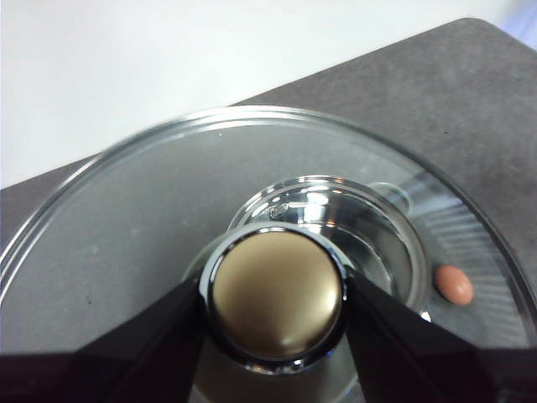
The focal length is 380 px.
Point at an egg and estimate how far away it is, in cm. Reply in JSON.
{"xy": [453, 285], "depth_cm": 52.0}
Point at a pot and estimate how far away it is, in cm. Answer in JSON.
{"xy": [369, 227], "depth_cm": 51.0}
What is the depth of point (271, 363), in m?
0.093
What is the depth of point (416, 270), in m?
0.440
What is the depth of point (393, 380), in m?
0.086
